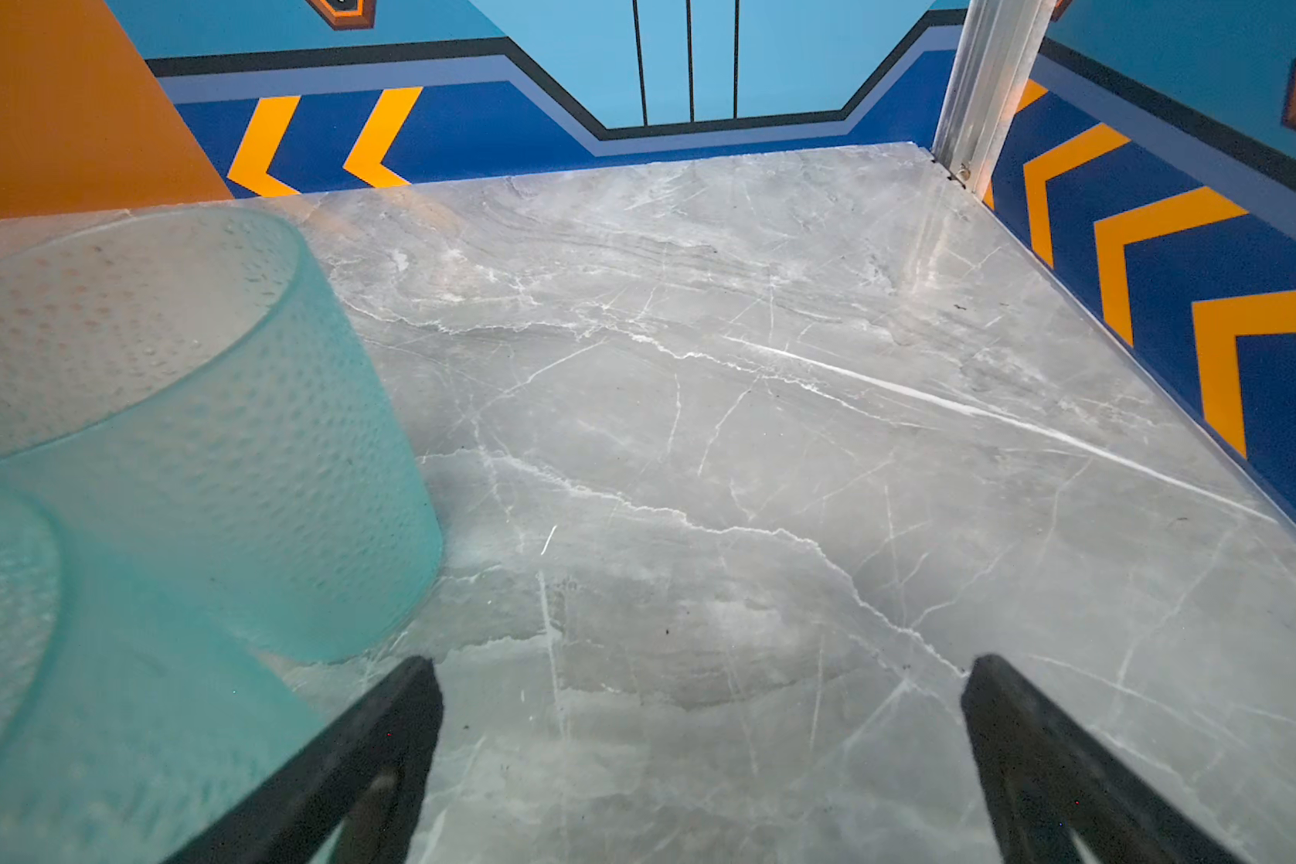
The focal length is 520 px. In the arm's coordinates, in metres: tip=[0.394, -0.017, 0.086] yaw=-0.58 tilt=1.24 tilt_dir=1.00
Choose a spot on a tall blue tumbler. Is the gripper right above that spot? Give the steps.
Tall blue tumbler: at (188, 408)
Where the gripper would land: (708, 773)
Offset right in the image ≈ -0.096 m
Offset up in the image ≈ 0.035 m
Image right, in the arm's axes = (cos(yaw), sin(yaw)) = (cos(-0.58), sin(-0.58)) = (0.836, -0.548)
Image up, in the arm's axes = (-sin(yaw), cos(yaw)) = (0.548, 0.836)
Move = offset right × image right + offset up × image up = -0.096 × (0.836, -0.548) + 0.035 × (0.548, 0.836) = (-0.061, 0.082) m
Target = tip + move = (0.394, -0.017) + (-0.061, 0.082) = (0.333, 0.065) m
Distance to move = √((-0.061)² + 0.082²) = 0.102 m
Lined up (within 0.02 m)? 0.102 ≥ 0.02, so no
